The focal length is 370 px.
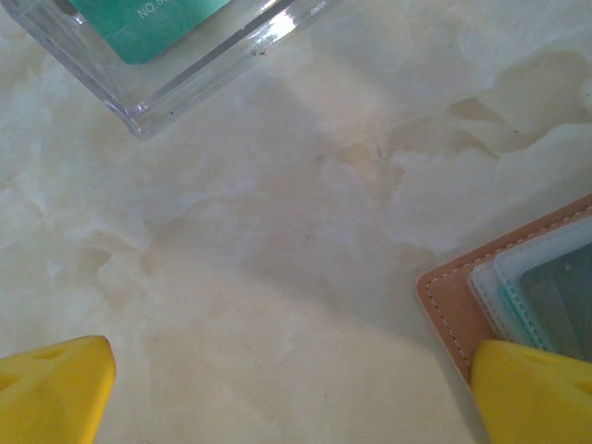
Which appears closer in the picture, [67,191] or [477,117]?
[477,117]

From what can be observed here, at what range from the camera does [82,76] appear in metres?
0.112

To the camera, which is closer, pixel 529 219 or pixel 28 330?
pixel 529 219

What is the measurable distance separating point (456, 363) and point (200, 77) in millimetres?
123

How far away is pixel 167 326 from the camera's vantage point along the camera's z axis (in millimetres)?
118

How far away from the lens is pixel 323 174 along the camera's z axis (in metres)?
0.115

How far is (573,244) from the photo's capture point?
3.74 inches

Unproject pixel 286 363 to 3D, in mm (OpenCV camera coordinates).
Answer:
(-1, 41, 107)

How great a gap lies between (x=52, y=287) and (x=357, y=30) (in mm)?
141

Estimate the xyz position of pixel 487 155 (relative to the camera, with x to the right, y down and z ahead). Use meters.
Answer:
(0.058, -0.020, 0.105)

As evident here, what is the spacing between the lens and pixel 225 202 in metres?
0.121

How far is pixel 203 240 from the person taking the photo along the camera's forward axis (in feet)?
0.396

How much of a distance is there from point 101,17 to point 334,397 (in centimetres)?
13.7

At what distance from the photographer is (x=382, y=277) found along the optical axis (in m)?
0.106

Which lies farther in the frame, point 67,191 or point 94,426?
point 67,191

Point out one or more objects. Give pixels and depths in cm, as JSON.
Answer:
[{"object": "card holder", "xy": [451, 307], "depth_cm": 10.0}]

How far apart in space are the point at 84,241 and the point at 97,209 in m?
0.013

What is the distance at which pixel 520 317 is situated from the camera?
0.312 feet
